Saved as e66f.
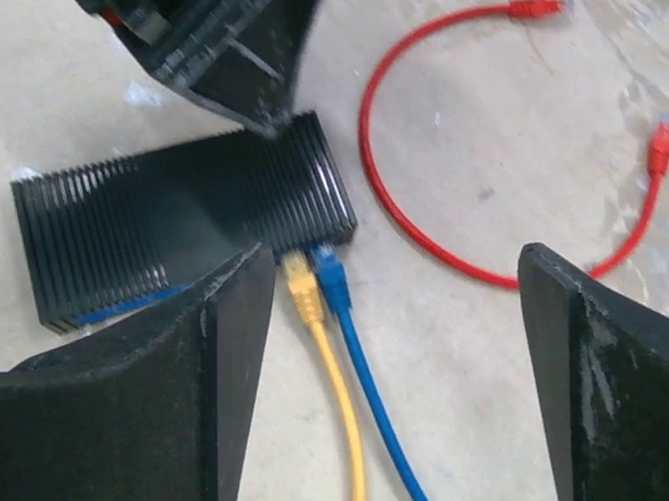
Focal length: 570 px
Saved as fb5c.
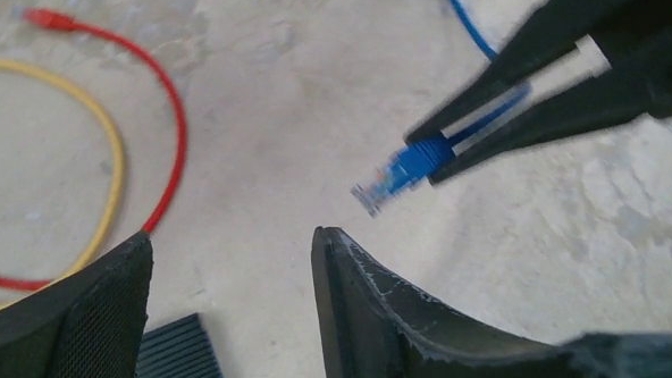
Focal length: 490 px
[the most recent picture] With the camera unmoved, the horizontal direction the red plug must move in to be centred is right.
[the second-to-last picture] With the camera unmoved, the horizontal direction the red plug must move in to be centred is left.
